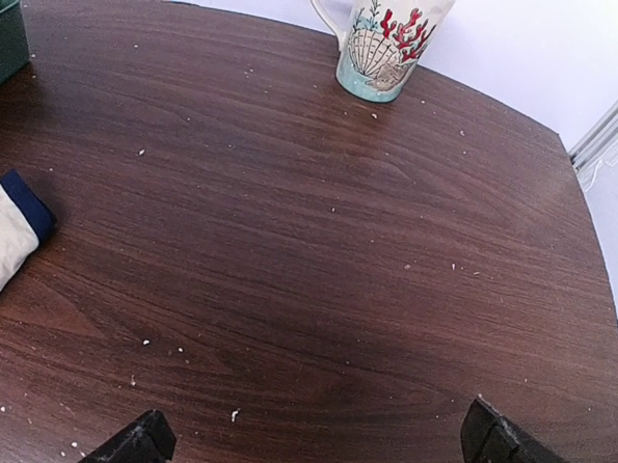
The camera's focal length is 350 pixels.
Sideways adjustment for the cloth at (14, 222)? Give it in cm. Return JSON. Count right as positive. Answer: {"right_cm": -19.9}
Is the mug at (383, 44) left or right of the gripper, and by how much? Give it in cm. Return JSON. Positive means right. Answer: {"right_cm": 6.3}
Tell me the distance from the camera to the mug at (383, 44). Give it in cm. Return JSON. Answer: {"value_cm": 28.7}
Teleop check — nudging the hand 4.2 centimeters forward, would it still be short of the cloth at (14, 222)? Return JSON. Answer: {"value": true}
